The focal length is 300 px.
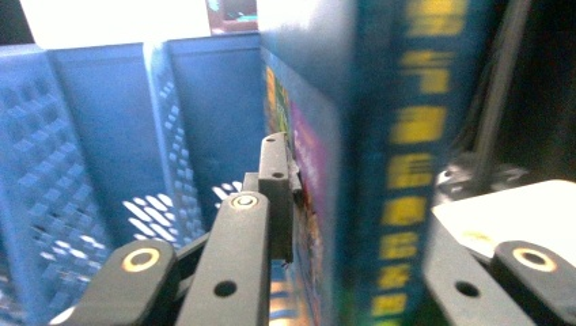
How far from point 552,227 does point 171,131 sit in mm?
504

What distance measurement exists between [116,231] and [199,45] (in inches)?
7.55

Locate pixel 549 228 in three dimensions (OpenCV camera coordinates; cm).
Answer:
(36.1, 9.1, 40.3)

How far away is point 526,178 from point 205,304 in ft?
5.721

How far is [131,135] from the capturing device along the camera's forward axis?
25.1cm

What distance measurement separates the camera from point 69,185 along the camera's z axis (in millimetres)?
219

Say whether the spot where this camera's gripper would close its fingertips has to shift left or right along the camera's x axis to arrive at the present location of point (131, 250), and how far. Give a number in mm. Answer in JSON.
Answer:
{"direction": "left", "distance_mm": 43}

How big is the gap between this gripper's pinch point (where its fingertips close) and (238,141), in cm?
17.5

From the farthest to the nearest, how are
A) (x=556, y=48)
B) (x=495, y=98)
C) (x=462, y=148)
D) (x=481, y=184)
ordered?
(x=462, y=148) → (x=481, y=184) → (x=495, y=98) → (x=556, y=48)

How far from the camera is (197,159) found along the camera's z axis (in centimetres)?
27.6

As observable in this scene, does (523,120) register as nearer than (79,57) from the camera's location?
No

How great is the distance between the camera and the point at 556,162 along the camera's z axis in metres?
1.220

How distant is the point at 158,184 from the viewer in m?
0.275

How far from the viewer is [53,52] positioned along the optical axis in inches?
8.54

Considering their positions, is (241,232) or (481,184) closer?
(241,232)

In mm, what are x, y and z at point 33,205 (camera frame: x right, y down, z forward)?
(-152, 26, 175)

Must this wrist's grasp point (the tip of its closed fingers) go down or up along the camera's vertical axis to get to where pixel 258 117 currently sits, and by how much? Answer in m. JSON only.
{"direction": "up", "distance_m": 0.043}

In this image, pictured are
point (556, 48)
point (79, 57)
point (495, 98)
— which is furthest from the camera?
point (495, 98)

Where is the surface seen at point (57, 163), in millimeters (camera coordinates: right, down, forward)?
(-163, 0, 207)

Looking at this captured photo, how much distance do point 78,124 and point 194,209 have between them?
117mm

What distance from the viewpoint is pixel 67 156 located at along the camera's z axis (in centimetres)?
22.0

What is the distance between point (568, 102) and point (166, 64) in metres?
1.499

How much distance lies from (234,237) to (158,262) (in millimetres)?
16

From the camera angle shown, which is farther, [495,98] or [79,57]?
[495,98]

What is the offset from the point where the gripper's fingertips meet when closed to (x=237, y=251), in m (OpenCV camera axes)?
(-0.020, 0.016, -0.051)

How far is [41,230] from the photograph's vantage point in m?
0.179

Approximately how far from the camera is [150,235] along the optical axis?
295 mm
